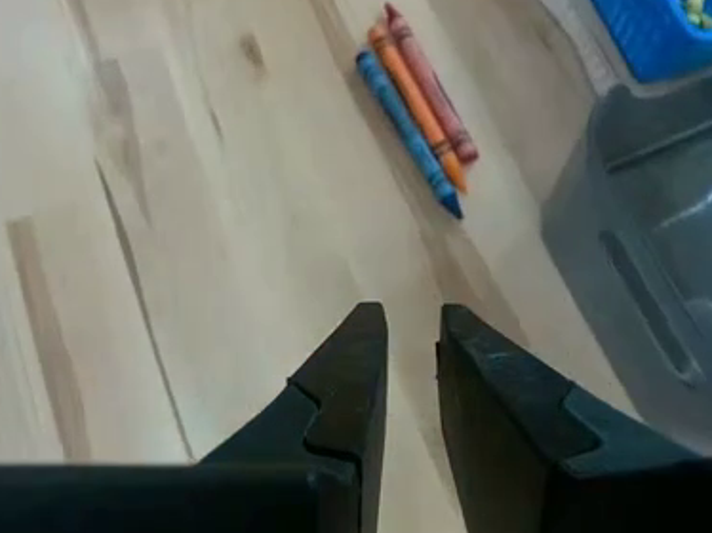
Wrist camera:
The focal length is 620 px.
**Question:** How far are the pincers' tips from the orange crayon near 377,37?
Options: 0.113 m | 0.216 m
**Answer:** 0.216 m

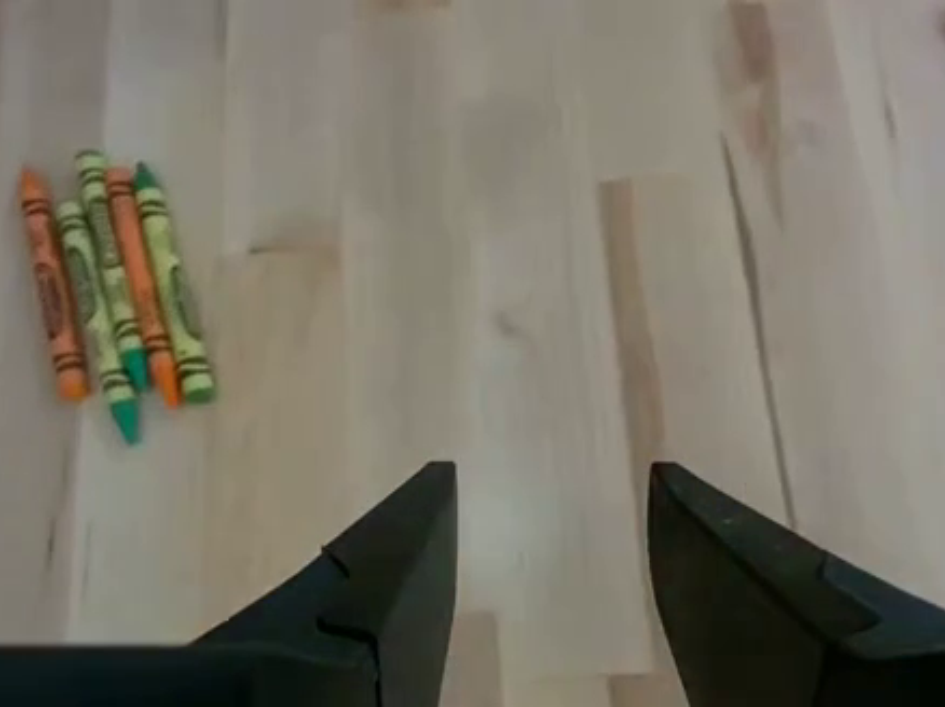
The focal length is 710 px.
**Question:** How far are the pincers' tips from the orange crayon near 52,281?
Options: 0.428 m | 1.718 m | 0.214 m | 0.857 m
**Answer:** 0.214 m

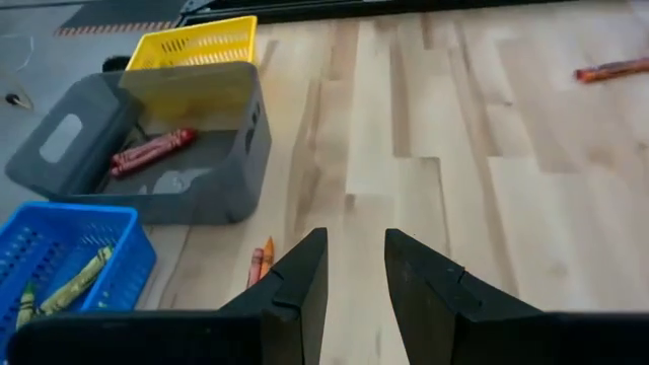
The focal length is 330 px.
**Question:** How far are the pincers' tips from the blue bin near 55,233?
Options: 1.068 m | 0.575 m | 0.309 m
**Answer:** 0.309 m

